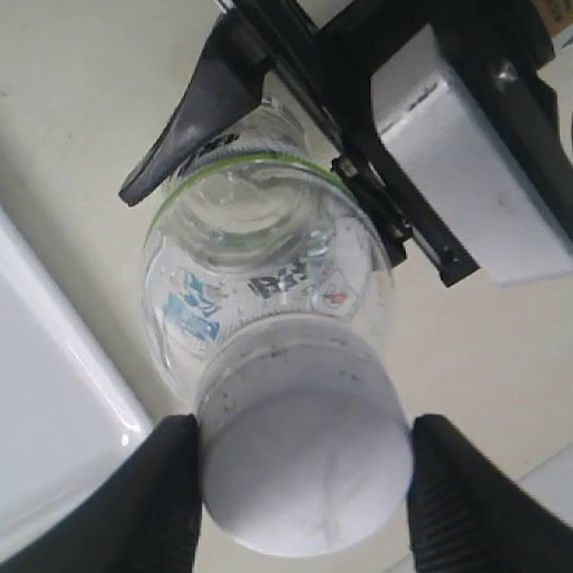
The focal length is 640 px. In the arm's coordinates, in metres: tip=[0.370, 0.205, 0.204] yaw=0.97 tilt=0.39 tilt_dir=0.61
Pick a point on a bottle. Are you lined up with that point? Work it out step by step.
Bottle: pixel (307, 447)
Going straight down, the gripper lands at: (126, 144)
Offset right in the picture ≈ -0.005 m (measured parallel to the ground, though from here the point appears right of the landing spot)
Offset up in the picture ≈ 0.017 m (measured parallel to the ground, though from here the point appears below the landing spot)
Picture right, in the arm's axes = (cos(yaw), sin(yaw)) = (cos(0.97), sin(0.97)) = (0.565, 0.825)
Picture up, in the arm's axes = (-sin(yaw), cos(yaw)) = (-0.825, 0.565)
Move = offset right × picture right + offset up × picture up = -0.005 × (0.565, 0.825) + 0.017 × (-0.825, 0.565) = (-0.017, 0.005) m
Goal = tip + move = (0.370, 0.205) + (-0.017, 0.005) = (0.353, 0.210) m
Length of the move = √((-0.017)² + 0.005²) = 0.018 m
Lined up (within 0.02 m)? 0.018 < 0.02, so yes
